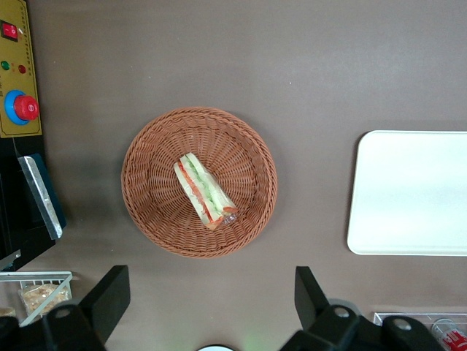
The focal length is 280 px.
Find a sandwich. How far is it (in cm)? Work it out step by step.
Pixel: (205, 191)
Opposite edges: (190, 201), (215, 182)
Apparent size = √((215 − 190)² + (201 − 182)²) = 31 px
Actual size ≈ 5.6 cm
Depth = focal length × actual size ÷ apparent size = 280 × 5.6 ÷ 31 = 50.6 cm
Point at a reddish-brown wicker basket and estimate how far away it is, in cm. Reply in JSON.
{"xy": [152, 205], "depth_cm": 58.1}
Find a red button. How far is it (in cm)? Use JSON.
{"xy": [20, 109], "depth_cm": 48.4}
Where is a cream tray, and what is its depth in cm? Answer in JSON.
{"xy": [411, 194], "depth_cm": 58.0}
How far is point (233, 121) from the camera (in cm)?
49.6
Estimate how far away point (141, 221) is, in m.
0.553
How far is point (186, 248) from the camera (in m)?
0.571
